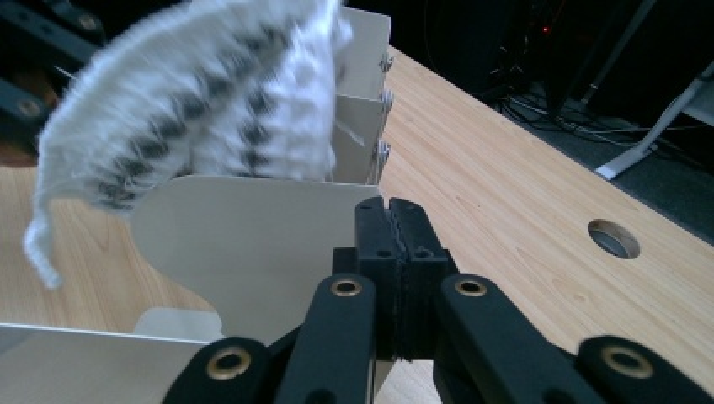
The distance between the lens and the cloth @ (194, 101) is 12.1 centimetres.
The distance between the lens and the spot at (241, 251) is 13.0 centimetres.
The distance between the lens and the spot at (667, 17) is 156.1 centimetres.
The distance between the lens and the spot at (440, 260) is 7.5 centimetres.
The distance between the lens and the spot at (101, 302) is 24.9 centimetres.
